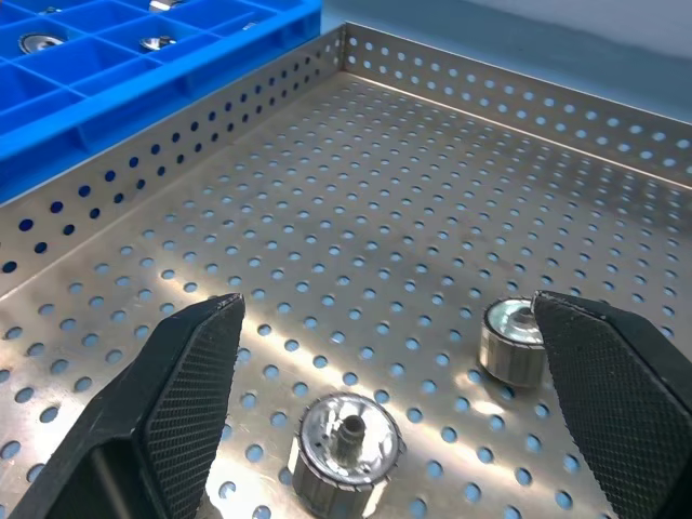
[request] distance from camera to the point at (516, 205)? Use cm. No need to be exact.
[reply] 30
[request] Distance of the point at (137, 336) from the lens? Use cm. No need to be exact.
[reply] 21
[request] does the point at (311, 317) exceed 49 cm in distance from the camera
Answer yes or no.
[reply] no
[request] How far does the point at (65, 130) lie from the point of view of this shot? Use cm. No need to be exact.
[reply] 23
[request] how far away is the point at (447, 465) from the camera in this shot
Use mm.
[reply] 176
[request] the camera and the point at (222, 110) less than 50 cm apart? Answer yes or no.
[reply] yes
